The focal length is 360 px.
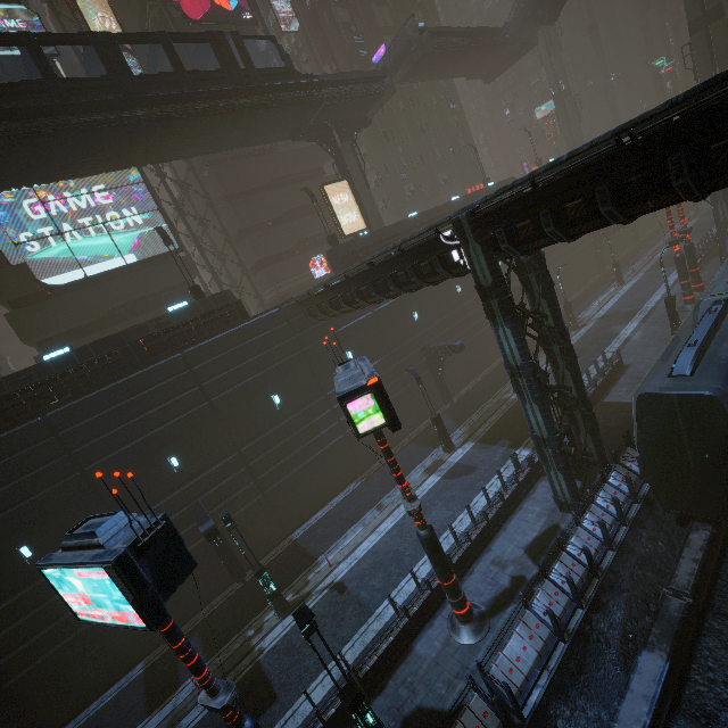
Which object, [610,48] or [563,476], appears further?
[610,48]

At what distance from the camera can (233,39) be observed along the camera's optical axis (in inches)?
838

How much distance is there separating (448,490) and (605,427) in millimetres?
8359

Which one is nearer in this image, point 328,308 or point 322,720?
point 322,720

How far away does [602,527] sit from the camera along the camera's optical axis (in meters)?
12.0

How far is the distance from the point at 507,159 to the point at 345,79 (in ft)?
210

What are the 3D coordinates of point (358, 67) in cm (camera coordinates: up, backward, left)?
(3071, -3772, 53)

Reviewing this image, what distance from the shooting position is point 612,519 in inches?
508

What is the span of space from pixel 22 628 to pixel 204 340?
13.9 m

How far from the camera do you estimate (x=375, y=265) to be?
14.8 metres

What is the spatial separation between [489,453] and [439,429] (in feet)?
9.90

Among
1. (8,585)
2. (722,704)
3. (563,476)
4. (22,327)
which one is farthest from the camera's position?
(22,327)

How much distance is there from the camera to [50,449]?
15445 millimetres

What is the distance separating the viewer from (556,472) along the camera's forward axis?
13.9 metres

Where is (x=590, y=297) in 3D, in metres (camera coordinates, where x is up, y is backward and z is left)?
(6.75, -36.91, -23.01)

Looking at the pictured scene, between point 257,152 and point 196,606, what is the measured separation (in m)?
35.2

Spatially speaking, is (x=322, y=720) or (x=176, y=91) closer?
(x=322, y=720)

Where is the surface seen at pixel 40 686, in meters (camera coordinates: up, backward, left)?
(-13.35, -15.07, 13.40)

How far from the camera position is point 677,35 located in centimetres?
7881

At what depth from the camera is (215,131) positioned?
22484 mm

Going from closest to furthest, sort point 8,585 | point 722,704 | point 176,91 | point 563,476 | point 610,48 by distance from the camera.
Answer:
point 722,704, point 563,476, point 8,585, point 176,91, point 610,48

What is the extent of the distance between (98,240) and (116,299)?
13.6 ft

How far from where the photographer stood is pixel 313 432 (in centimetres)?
2214
